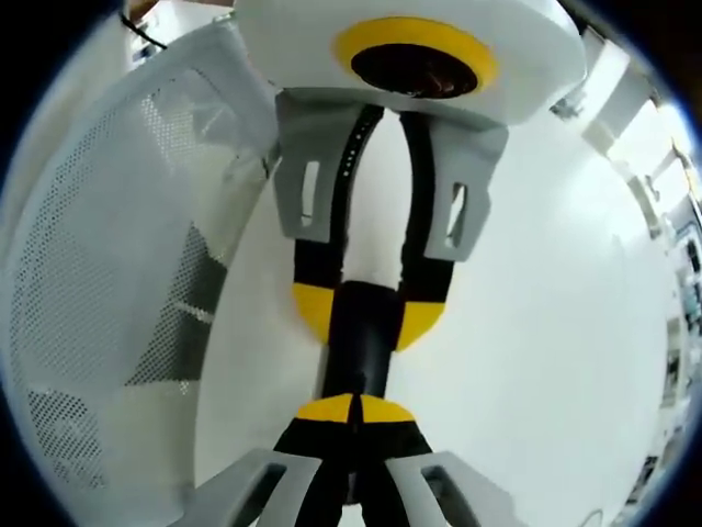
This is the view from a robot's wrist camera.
<question>Please verify whether the lens is less than 200 millimetres from pixel (227, 348).
[A] Yes
[B] No</question>
<answer>[A] Yes</answer>
<question>Depth estimate for pixel (388, 176), please.
[A] 193 millimetres
[B] 373 millimetres</question>
<answer>[A] 193 millimetres</answer>
<question>Which object, pixel (420, 453) or pixel (547, 272), has more distance to the camera?
[A] pixel (420, 453)
[B] pixel (547, 272)</question>
<answer>[B] pixel (547, 272)</answer>
<question>Is pixel (531, 299) farther from the camera than pixel (480, 152), or is it the other way around?
[A] pixel (480, 152)
[B] pixel (531, 299)</question>
<answer>[B] pixel (531, 299)</answer>
<question>From where this photo was taken, how far away is pixel (217, 324)?
[A] 100 millimetres
[B] 146 millimetres
[C] 68 millimetres</question>
<answer>[B] 146 millimetres</answer>
<question>Pixel (420, 453) to pixel (480, 152), how far?
[A] 108 millimetres
[B] 57 millimetres</question>
<answer>[A] 108 millimetres</answer>
<question>Compute the norm of the vector from pixel (227, 348) to pixel (531, 299).
[A] 254 millimetres
[B] 151 millimetres</question>
<answer>[A] 254 millimetres</answer>
